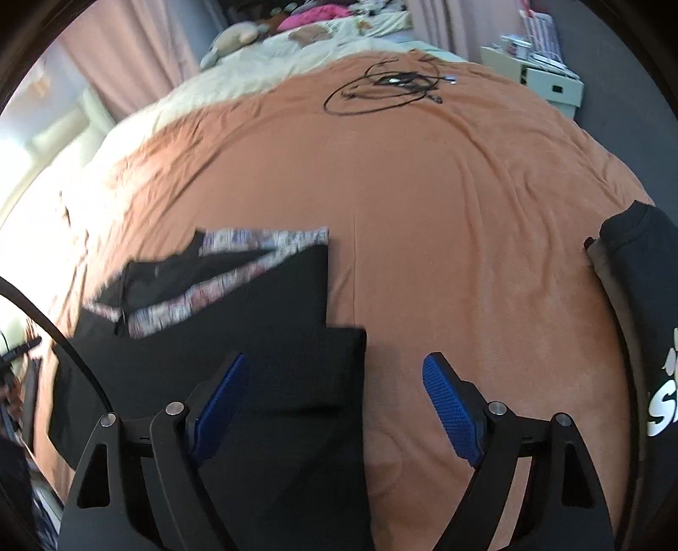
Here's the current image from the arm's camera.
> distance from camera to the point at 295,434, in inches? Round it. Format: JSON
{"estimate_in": 6}
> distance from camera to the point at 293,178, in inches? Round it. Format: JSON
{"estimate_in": 13}
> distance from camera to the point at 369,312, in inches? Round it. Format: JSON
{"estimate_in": 8}
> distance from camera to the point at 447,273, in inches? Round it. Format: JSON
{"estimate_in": 8}
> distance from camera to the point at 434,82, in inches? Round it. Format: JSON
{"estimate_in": 16}
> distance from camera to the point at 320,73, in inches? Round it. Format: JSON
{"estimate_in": 19}
